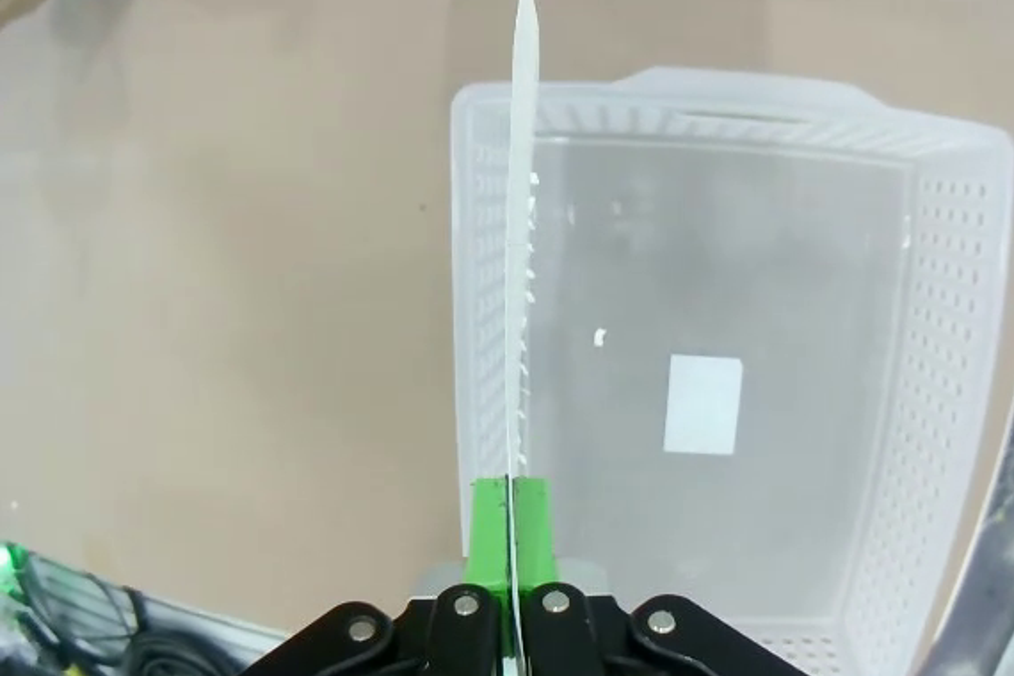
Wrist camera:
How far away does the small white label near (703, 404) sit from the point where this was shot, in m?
approx. 0.309 metres
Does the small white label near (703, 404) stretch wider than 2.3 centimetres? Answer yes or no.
yes
